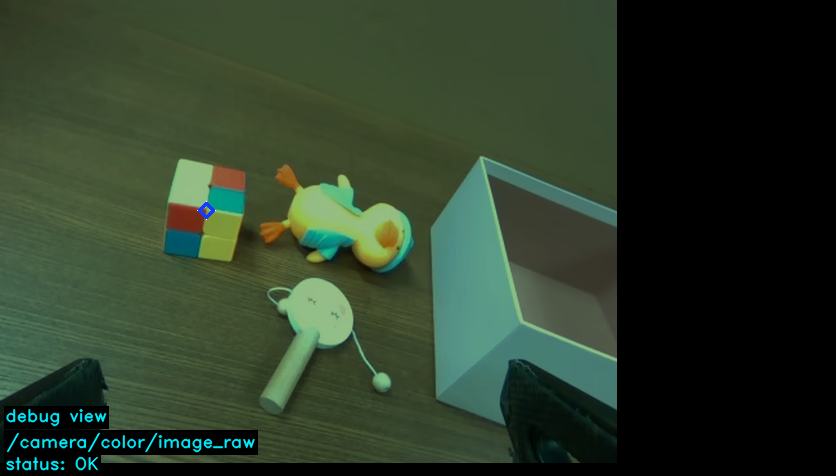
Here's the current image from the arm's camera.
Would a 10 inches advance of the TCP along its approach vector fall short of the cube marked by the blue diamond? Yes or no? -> No
